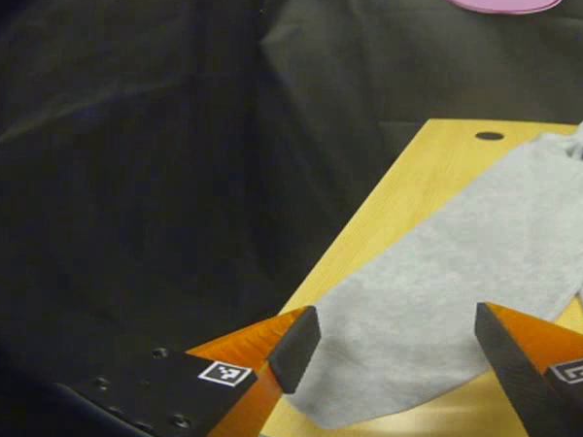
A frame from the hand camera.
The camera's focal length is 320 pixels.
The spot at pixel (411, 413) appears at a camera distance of 13.6 cm.
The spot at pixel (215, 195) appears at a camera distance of 60.6 cm.
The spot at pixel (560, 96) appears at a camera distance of 42.8 cm.
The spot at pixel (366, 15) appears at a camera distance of 51.3 cm.
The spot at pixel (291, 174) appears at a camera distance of 72.2 cm.
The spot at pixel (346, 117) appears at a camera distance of 67.1 cm.
